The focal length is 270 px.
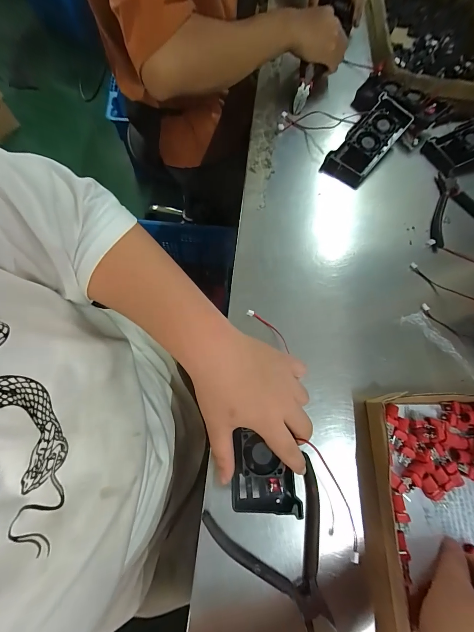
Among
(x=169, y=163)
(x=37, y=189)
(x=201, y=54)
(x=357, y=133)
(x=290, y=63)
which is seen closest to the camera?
(x=37, y=189)

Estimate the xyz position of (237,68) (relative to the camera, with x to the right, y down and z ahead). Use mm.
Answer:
(0, -361, 397)

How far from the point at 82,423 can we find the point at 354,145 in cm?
51.4

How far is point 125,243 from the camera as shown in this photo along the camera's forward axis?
277 millimetres

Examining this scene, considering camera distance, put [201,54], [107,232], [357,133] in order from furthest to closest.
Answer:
[357,133] → [201,54] → [107,232]

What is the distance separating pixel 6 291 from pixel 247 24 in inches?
17.85

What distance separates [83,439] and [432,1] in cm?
100.8

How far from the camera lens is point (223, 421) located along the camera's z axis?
24.8 cm

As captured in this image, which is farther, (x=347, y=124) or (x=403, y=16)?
(x=403, y=16)

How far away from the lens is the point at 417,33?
56.3cm

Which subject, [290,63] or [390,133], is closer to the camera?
[390,133]

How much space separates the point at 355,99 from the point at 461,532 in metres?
0.648

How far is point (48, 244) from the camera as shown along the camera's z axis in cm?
23.1

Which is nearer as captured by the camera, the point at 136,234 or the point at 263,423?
the point at 263,423

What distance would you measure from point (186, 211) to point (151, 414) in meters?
1.001

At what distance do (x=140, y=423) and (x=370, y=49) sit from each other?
82.5 centimetres

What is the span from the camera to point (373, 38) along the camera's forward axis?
1.825 feet

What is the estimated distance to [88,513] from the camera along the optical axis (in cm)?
23.1

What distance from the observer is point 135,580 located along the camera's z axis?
0.344 metres

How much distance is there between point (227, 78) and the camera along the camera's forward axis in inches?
16.11

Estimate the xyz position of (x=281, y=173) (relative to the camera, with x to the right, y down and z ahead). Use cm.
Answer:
(6.9, -22.0, 41.9)

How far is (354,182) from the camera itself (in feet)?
1.415

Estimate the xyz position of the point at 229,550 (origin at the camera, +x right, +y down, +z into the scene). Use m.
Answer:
(-0.008, 0.230, 0.267)
